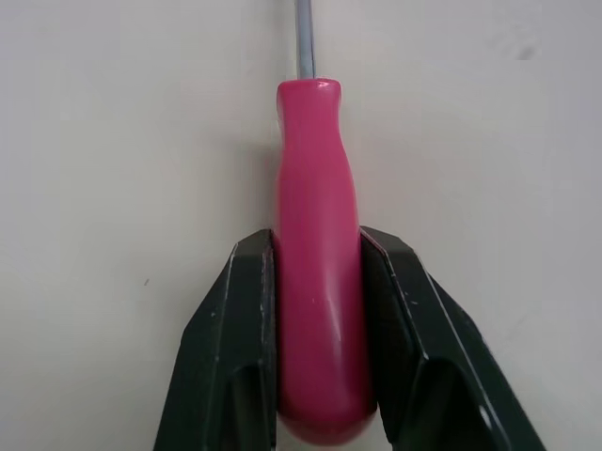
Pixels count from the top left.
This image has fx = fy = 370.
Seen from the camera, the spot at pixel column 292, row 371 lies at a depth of 70 millimetres.
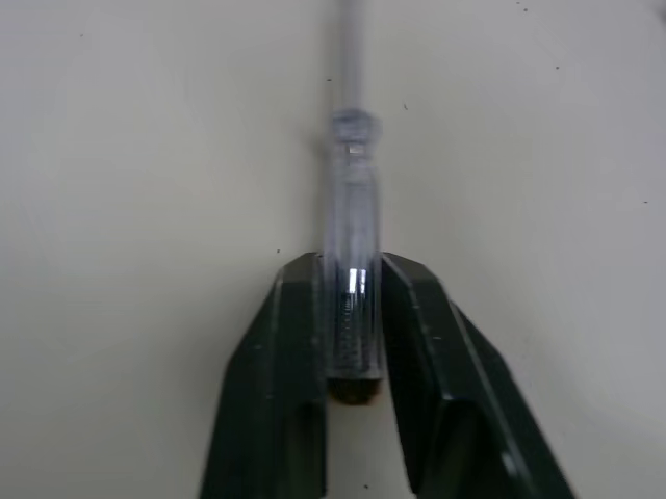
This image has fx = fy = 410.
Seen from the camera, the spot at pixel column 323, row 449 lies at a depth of 62 millimetres.
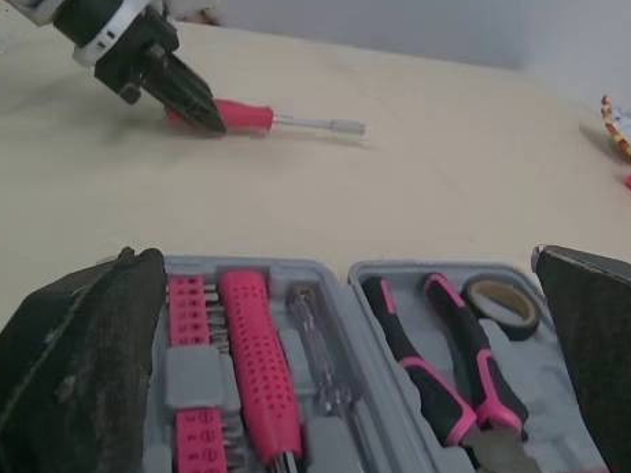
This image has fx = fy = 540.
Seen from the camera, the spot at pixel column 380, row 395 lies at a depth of 223 millimetres.
